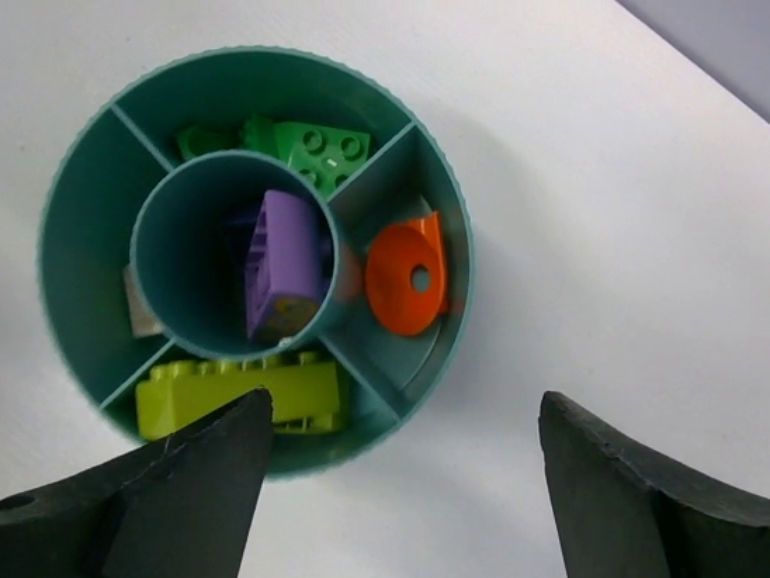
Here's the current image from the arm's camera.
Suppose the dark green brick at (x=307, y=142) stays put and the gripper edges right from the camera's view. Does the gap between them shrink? No.
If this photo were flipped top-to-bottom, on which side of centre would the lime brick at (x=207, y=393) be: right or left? Left.
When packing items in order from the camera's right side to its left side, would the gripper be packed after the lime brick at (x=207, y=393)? No.
